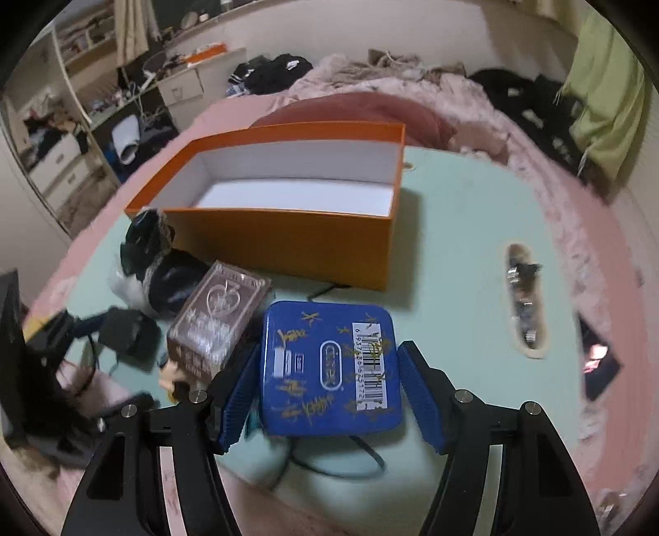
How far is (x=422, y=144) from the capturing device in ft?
1.024

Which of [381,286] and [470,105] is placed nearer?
[381,286]

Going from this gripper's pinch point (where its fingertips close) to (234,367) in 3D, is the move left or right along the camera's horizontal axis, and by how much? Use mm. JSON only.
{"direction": "left", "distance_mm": 38}

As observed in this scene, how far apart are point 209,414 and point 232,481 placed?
0.094 metres

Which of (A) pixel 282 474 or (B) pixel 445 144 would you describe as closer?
(A) pixel 282 474

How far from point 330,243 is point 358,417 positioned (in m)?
0.092

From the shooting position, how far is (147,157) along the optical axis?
1192 millimetres

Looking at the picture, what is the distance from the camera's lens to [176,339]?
0.114 metres

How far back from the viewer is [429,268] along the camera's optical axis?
0.180 m

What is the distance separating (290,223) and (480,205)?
188 mm

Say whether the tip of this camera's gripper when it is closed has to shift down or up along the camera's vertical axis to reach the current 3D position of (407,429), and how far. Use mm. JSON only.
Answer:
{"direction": "down", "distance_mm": 48}

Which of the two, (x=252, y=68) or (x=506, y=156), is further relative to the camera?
(x=252, y=68)

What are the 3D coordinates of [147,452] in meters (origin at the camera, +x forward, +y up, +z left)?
(0.051, -0.054, 0.057)

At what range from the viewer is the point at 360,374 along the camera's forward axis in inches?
4.09

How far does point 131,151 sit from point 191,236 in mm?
1667

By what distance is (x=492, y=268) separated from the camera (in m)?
0.172

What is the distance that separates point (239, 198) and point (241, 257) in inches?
4.07

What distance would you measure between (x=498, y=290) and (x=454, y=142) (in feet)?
1.376

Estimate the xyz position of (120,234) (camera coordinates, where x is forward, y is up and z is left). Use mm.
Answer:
(274, 68, 305)

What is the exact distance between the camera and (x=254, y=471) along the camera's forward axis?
0.116 metres

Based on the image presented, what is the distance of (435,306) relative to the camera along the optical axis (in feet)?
0.534

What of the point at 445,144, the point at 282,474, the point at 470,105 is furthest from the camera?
the point at 470,105

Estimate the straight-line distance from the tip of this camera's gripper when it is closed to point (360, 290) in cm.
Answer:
6.0

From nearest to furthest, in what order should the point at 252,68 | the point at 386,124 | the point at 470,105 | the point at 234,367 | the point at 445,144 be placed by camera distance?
the point at 234,367 → the point at 386,124 → the point at 445,144 → the point at 470,105 → the point at 252,68

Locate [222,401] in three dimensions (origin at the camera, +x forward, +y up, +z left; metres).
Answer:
(0.071, -0.039, 0.035)

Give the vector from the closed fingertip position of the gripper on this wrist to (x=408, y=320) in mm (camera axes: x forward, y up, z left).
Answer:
(31, 11, -50)

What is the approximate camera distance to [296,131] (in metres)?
0.209
